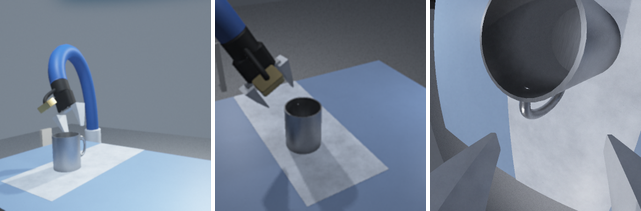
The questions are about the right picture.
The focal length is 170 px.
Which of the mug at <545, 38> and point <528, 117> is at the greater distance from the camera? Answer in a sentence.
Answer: Comparing point <528, 117> and the mug at <545, 38>, the more distant object is the mug at <545, 38>.
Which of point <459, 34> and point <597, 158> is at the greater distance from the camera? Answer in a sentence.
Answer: Comparing point <597, 158> and point <459, 34>, the more distant object is point <459, 34>.
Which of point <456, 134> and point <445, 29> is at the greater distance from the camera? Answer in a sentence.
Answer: Comparing point <445, 29> and point <456, 134>, the more distant object is point <456, 134>.
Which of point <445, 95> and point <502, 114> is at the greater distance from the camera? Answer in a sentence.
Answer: Comparing point <502, 114> and point <445, 95>, the more distant object is point <445, 95>.
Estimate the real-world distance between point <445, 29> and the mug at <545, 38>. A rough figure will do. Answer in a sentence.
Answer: The actual distance between point <445, 29> and the mug at <545, 38> is close to 35 cm.
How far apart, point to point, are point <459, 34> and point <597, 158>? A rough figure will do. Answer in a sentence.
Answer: Point <459, 34> and point <597, 158> are 38 cm apart.
